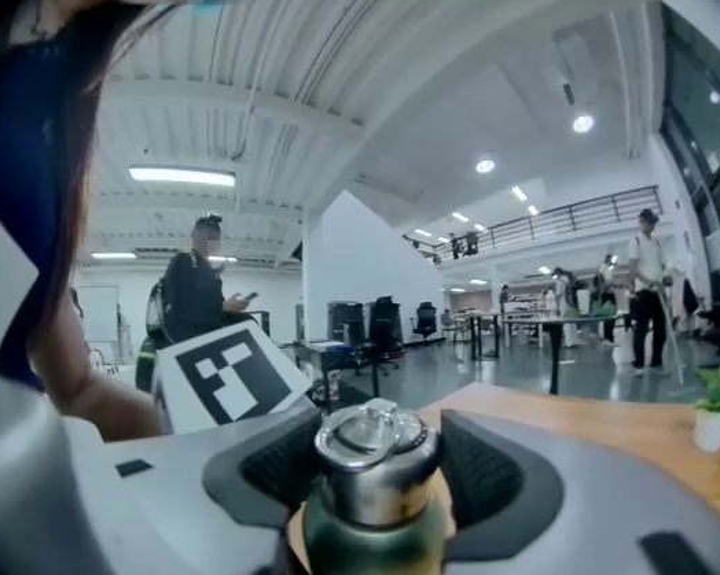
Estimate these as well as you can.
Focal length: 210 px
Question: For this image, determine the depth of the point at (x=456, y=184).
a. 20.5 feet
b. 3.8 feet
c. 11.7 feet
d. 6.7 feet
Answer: c

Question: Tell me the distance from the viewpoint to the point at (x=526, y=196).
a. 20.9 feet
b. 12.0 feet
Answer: b

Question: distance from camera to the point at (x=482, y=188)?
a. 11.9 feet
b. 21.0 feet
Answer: a

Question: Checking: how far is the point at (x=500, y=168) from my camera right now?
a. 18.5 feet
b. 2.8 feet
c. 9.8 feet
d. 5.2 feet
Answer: c

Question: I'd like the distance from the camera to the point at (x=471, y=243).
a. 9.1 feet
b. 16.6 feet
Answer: b

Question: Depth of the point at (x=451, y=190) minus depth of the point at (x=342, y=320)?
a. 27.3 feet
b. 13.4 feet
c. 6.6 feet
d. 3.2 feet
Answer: d

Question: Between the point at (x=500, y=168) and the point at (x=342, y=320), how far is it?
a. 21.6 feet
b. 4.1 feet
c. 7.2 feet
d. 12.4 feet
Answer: d

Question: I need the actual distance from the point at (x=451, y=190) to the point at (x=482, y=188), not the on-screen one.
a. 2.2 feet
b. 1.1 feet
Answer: a

